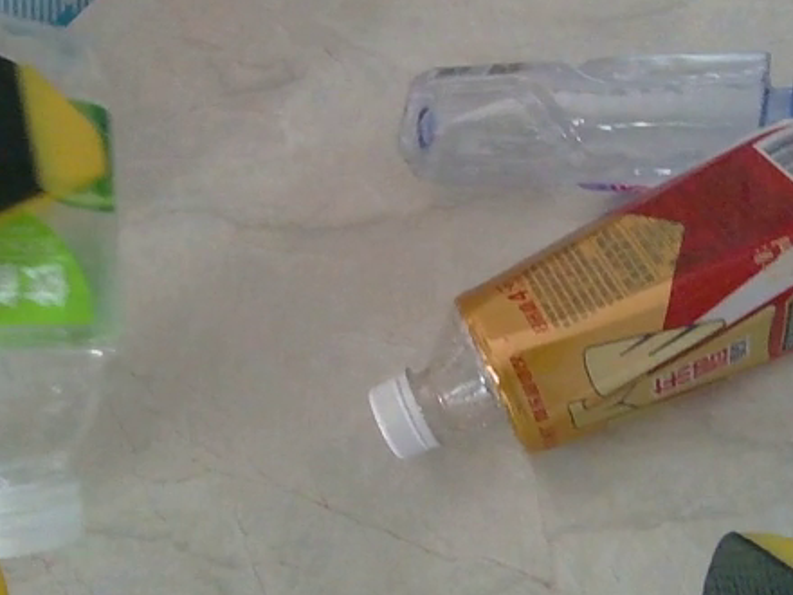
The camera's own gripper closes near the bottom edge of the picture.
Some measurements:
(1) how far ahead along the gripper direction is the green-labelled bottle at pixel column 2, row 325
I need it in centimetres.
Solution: 9.1 cm forward.
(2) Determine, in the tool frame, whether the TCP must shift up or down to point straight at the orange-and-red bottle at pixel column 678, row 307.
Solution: It's down in the gripper's frame.
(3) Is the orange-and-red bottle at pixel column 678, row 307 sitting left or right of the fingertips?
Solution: Right, that's it.
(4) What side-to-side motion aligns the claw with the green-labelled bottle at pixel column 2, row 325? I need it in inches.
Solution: Around 3.5 in to the left.
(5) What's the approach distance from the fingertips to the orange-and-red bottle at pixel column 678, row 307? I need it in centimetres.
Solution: 13.2 cm more.
